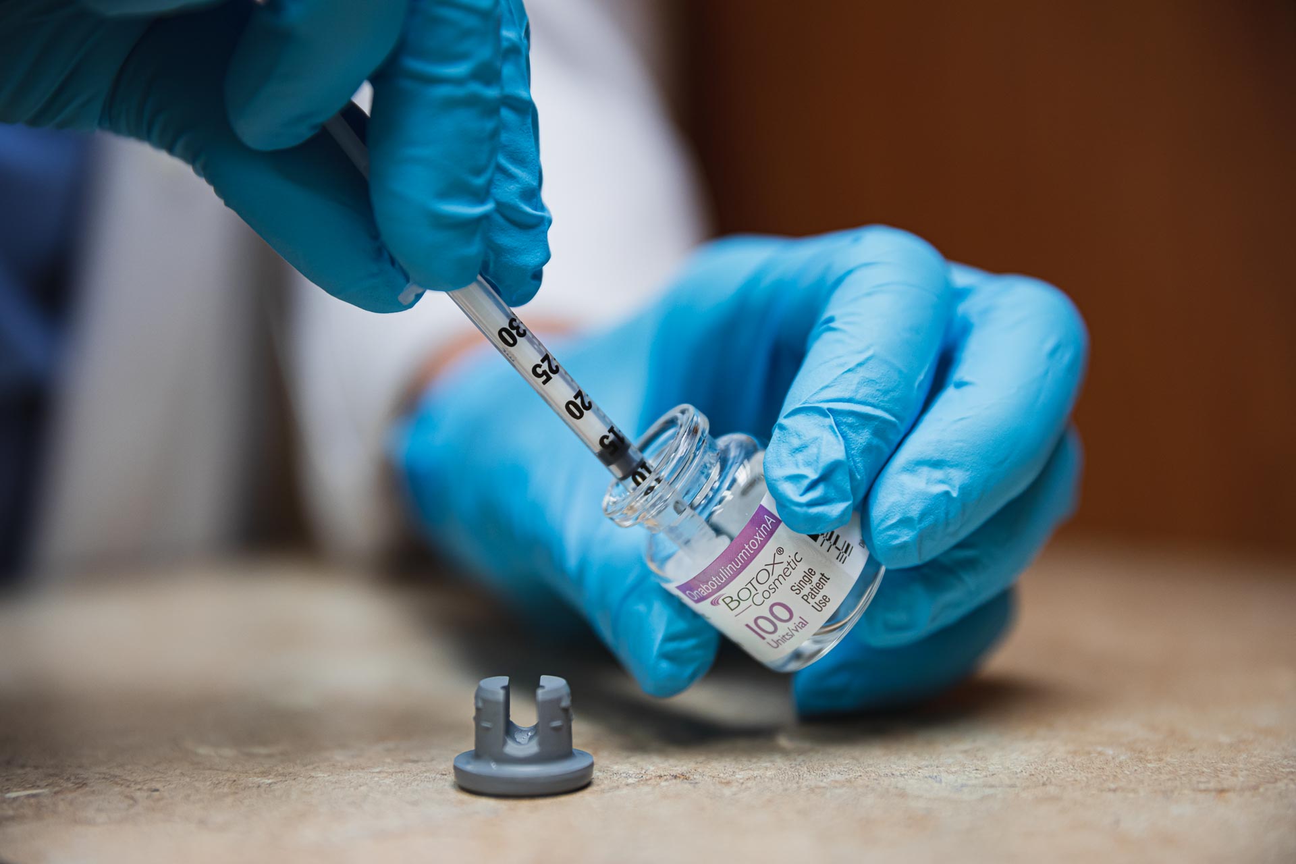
I'm about to grab the vial label at pixel 777,583. How wide is it? (in inches) Just the number.
1.0
I'm about to grab the gray rubber stopper at pixel 522,745. How wide is it? (in inches) Just the number.
0.7
Work out how long the glass vial at pixel 743,545 is. (in inches) Just the number.
1.5
The gray rubber stopper at pixel 522,745 is how far from the glass vial at pixel 743,545? (in inches) Just the number.
1.6
